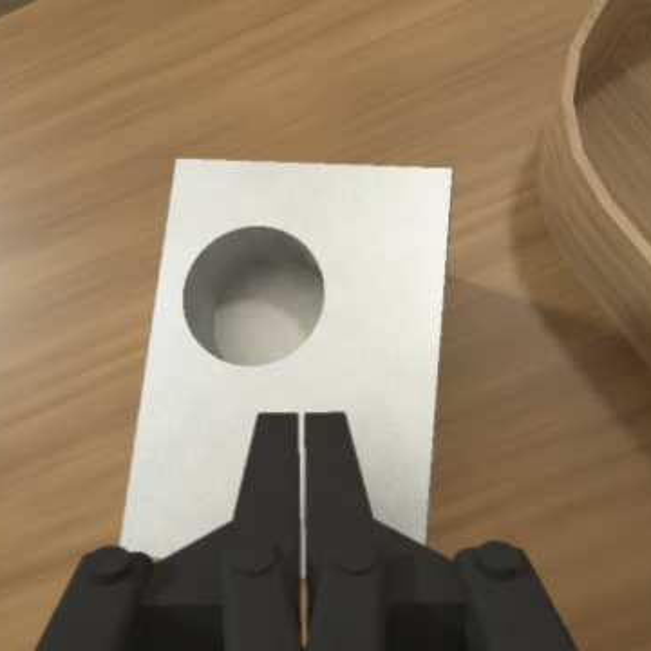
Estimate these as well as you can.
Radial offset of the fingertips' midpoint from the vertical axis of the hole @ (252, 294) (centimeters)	4.0
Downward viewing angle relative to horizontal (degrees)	75
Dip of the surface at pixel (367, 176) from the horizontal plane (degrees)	1
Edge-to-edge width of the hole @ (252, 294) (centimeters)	2.9
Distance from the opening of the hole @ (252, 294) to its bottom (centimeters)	2.6
